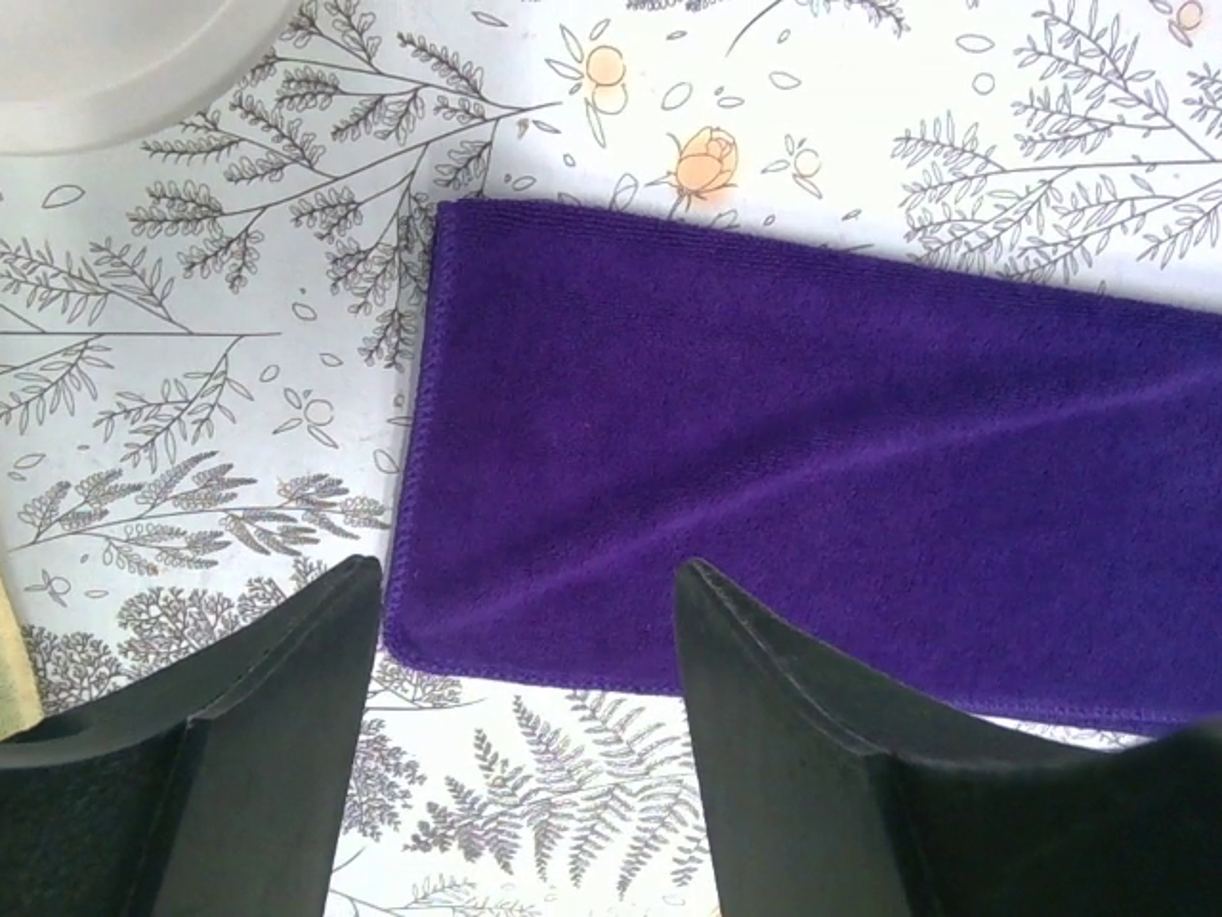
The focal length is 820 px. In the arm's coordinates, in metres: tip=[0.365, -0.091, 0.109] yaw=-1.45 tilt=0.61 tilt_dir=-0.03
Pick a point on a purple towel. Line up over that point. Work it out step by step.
Purple towel: pixel (1005, 472)
Spot straight below the gripper: (496, 441)
Error right in the picture ~ 0.163 m
Error up in the picture ~ -0.012 m
Picture right, in the arm's axes = (cos(yaw), sin(yaw)) = (cos(-1.45), sin(-1.45)) = (0.121, -0.993)
Picture up, in the arm's axes = (-sin(yaw), cos(yaw)) = (0.993, 0.121)
Move = error right * picture right + error up * picture up = 0.163 * (0.121, -0.993) + (-0.012) * (0.993, 0.121) = (0.008, -0.163) m
Goal = tip + move = (0.365, -0.091) + (0.008, -0.163) = (0.373, -0.254) m
Length of the move = sqrt(0.008**2 + (-0.163)**2) = 0.163 m
Lined up to begin with (within 0.02 m)? 0.163 >= 0.02, so no
